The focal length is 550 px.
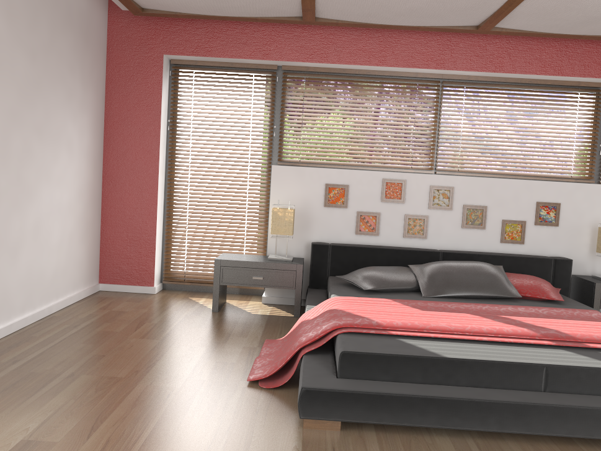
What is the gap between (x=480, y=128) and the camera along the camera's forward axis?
4.92 m

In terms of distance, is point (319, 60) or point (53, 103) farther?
point (319, 60)

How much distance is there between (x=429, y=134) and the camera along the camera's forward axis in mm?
4922

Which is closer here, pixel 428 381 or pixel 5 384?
pixel 428 381

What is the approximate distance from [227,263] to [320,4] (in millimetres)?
2073

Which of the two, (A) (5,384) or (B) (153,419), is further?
(A) (5,384)

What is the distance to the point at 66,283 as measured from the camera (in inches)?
168

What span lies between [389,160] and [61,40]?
2828mm

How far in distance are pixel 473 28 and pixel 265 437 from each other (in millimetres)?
3581

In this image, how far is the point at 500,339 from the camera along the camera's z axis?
2769 millimetres

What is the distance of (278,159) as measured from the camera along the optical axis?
16.4 feet

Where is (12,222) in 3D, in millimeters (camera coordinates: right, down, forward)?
(-1806, -20, 3444)

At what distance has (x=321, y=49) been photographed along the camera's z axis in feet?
15.5

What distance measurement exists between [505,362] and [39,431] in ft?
6.53

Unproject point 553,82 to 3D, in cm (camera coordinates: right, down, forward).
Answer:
(223, -126, 485)

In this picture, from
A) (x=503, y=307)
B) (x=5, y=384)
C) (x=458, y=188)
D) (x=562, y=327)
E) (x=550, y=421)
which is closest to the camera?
(x=550, y=421)

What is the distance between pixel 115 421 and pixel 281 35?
11.5 ft

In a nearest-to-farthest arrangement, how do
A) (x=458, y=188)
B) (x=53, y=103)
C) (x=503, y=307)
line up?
1. (x=503, y=307)
2. (x=53, y=103)
3. (x=458, y=188)

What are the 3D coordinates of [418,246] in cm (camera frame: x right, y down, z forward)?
(101, 18, 473)

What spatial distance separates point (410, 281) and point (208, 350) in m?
1.57

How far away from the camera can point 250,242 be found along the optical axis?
5.04 m

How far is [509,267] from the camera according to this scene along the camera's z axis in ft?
14.9

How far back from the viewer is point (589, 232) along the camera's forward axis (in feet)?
15.4
